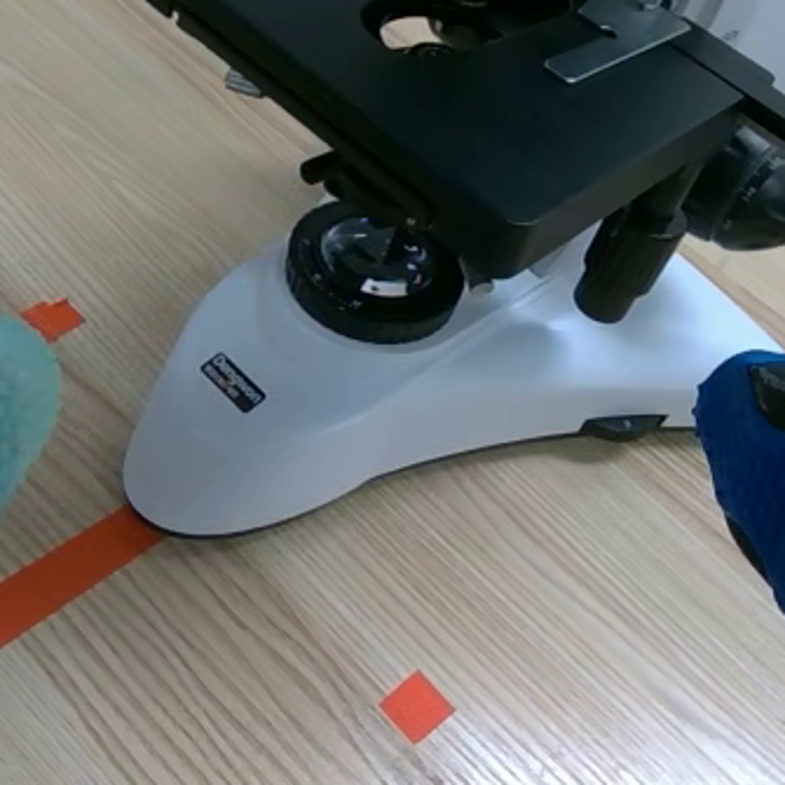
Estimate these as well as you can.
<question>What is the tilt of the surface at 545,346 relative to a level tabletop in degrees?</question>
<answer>~42 deg</answer>
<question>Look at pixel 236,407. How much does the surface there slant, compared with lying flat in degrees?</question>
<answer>~27 deg</answer>
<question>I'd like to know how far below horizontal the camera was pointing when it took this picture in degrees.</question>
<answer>~49 deg</answer>
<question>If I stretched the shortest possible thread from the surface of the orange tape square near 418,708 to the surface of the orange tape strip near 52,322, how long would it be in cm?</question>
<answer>~20 centimeters</answer>
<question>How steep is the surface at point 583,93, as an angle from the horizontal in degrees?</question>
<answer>~3 deg</answer>
